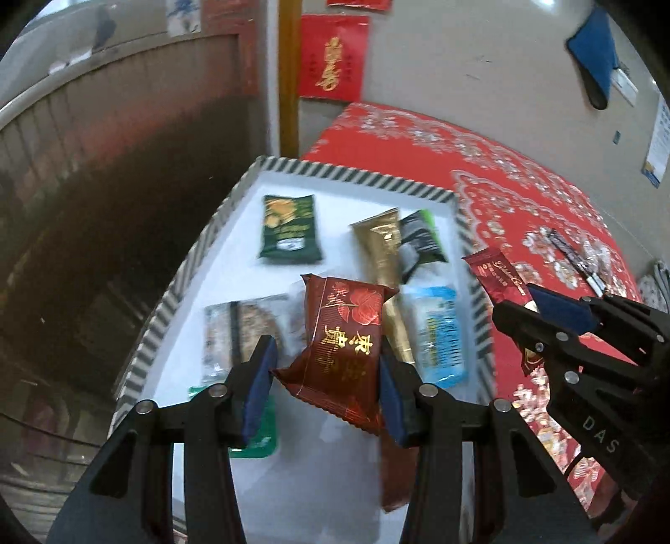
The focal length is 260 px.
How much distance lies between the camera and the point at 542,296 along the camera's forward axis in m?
0.11

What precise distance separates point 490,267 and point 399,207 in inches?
5.97

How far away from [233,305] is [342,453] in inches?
4.65

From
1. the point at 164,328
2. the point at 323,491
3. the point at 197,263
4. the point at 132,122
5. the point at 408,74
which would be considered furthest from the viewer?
the point at 408,74

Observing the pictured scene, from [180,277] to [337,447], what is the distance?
0.15m

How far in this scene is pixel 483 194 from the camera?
0.33 m

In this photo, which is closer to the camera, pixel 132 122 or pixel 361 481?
pixel 361 481

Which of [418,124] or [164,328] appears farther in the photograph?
[418,124]

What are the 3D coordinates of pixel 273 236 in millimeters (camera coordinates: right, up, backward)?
(-43, 33, -222)

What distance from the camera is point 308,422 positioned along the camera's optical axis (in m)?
0.14

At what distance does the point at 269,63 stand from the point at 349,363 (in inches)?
26.60

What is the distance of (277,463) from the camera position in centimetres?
12.4

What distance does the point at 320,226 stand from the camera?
0.808ft

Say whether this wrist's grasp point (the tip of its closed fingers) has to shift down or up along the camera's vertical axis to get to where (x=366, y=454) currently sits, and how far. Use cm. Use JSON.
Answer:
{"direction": "down", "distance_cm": 7.7}

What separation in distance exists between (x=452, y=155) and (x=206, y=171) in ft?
1.55

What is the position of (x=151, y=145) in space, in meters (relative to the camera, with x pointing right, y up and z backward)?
(-0.253, 0.191, -0.286)

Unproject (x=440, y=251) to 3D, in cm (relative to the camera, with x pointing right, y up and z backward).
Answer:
(9.7, 1.9, -19.6)

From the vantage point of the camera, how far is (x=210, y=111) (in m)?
0.38

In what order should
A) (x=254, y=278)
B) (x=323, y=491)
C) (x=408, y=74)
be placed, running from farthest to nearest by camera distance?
(x=408, y=74)
(x=254, y=278)
(x=323, y=491)

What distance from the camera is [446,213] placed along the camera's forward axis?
26.3cm

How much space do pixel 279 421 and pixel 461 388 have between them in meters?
0.13

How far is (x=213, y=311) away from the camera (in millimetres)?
160

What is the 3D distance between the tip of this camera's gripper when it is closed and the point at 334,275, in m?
0.09

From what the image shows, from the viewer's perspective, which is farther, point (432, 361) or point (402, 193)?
point (402, 193)

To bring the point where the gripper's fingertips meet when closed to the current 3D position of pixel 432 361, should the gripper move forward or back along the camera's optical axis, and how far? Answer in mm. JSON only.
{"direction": "forward", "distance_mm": 24}

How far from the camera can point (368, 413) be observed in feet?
0.31

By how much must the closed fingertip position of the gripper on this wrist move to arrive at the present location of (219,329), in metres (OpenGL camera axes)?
(-0.064, 0.000, -0.021)
